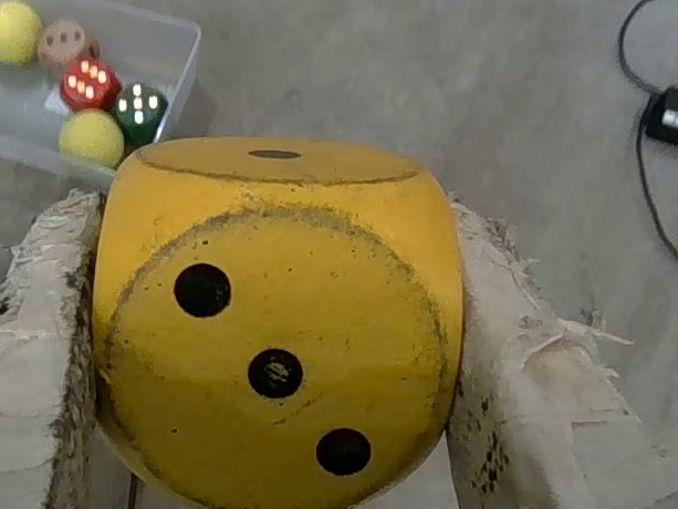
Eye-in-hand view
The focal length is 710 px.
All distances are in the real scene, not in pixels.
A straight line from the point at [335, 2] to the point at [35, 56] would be 0.341 meters long.
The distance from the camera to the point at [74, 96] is 0.685 meters.
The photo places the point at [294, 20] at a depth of 0.801 meters.
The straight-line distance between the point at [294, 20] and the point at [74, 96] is 0.264 meters.
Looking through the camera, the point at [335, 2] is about 0.815 meters away.
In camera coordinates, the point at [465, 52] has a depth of 0.813 meters.
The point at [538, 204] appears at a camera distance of 0.768 meters.
